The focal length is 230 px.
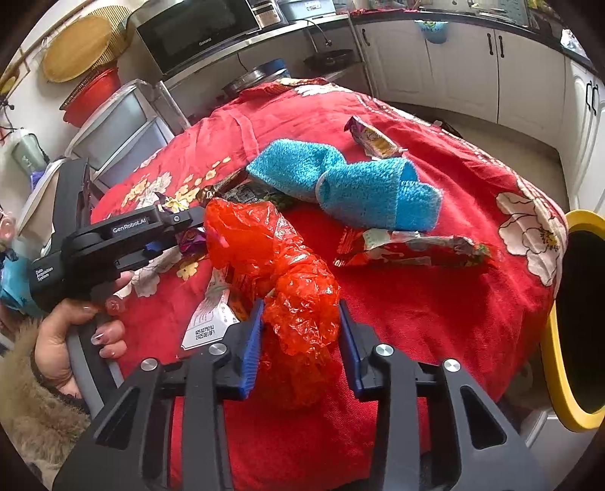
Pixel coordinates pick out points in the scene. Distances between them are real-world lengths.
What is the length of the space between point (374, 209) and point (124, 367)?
10.99 inches

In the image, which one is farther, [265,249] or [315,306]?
[265,249]

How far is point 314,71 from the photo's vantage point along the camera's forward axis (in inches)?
43.73

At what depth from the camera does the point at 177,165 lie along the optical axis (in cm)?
40.5

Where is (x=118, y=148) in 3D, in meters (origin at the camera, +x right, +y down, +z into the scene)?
(-0.654, -0.360, 0.583)

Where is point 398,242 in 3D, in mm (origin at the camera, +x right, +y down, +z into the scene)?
(58, -3, 129)

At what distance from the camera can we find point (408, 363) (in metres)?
0.07

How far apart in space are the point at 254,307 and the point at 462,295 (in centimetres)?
11.8

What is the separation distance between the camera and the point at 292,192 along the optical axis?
19.0 cm

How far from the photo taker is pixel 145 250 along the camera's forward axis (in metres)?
0.20

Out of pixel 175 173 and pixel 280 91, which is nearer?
pixel 175 173

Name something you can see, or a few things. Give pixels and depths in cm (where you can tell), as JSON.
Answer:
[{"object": "white printed carton", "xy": [208, 321], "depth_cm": 13.2}, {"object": "yellow-rimmed bin", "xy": [556, 340]}, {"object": "blue knitted slipper", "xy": [359, 189], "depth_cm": 14.5}, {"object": "crumpled red plastic bag", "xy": [272, 257], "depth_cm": 12.7}, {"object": "red snack packet", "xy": [408, 247], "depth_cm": 12.8}, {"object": "small purple-and-yellow packet", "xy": [373, 138], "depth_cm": 21.3}]

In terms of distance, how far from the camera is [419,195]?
130 mm

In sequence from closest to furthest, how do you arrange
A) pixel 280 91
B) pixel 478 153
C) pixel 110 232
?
pixel 110 232 → pixel 478 153 → pixel 280 91

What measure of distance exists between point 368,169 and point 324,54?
146.2 centimetres

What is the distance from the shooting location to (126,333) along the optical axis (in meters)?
0.19

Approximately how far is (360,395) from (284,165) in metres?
0.18

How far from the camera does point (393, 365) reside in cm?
6.7
